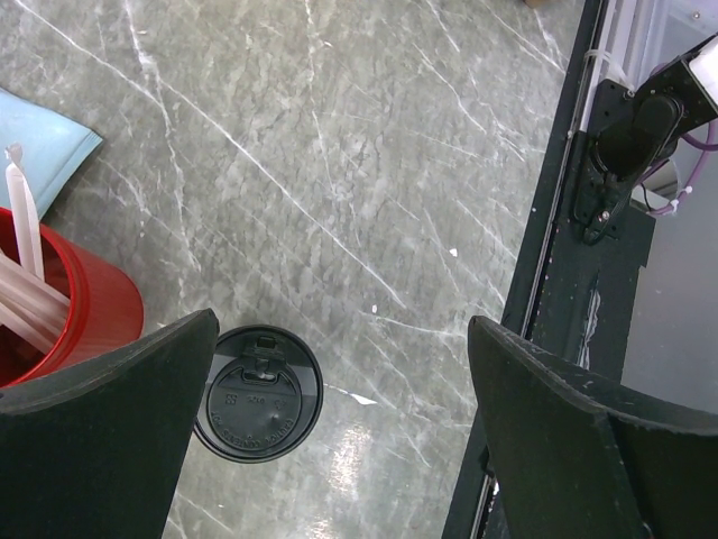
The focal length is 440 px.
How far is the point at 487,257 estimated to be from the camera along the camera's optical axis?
0.47 meters

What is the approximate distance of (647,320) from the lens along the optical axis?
1.640ft

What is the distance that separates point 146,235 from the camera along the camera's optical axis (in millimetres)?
399

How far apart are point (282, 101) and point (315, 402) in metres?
0.31

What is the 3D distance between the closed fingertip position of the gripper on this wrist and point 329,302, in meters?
0.28

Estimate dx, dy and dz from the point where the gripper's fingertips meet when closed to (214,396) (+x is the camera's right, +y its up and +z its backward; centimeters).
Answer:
(-8.4, -6.1, -12.6)

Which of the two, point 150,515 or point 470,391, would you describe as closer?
point 150,515

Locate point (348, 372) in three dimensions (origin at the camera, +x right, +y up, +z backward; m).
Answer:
(-0.009, -0.095, -0.418)

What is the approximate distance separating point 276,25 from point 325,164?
164mm

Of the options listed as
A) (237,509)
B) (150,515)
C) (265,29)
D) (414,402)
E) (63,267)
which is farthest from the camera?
(265,29)

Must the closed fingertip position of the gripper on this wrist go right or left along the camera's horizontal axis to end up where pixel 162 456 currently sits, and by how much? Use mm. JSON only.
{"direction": "left", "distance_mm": 44}

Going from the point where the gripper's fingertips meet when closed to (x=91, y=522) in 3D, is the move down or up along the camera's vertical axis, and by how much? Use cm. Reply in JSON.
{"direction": "down", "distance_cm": 3.0}

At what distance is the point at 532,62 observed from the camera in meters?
0.54

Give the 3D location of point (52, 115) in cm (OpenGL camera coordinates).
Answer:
(-26.9, 13.9, -38.3)

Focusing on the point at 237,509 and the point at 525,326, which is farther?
the point at 525,326

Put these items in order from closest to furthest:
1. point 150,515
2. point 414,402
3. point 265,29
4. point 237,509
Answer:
1. point 150,515
2. point 237,509
3. point 414,402
4. point 265,29

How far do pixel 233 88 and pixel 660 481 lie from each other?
0.47m

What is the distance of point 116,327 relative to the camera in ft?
1.05

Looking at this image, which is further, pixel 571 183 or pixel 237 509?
pixel 571 183

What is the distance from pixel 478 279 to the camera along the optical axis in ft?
1.53

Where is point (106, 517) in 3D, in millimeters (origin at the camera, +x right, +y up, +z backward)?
(-50, -49, -87)

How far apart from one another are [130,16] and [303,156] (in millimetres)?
219

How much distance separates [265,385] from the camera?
284 mm

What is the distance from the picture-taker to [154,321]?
1.274 feet

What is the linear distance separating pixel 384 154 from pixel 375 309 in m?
0.17

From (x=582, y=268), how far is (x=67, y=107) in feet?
1.81

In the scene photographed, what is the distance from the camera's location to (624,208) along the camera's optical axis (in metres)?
0.52
